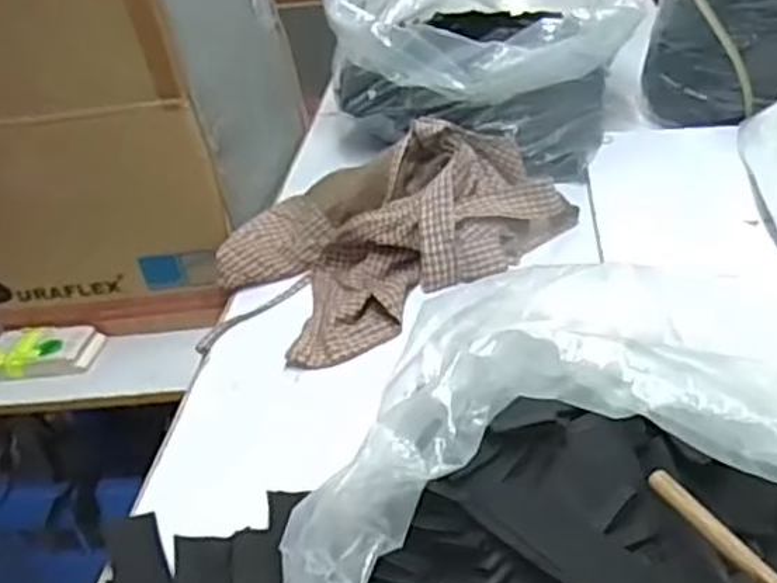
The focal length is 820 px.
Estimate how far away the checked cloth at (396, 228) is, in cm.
89.2
